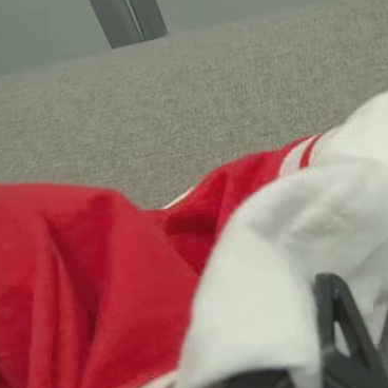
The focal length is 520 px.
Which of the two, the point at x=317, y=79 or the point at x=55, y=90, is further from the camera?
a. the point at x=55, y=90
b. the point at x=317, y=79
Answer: a.
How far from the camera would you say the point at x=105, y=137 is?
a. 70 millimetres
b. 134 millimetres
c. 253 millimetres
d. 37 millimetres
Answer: c.
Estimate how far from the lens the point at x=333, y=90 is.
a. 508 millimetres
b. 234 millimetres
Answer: b.
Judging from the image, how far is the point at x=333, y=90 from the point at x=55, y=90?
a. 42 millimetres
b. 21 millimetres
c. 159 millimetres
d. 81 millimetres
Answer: c.
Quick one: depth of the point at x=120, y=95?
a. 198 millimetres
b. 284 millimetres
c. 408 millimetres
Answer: b.
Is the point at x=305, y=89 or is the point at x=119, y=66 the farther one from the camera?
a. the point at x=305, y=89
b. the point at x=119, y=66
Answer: b.
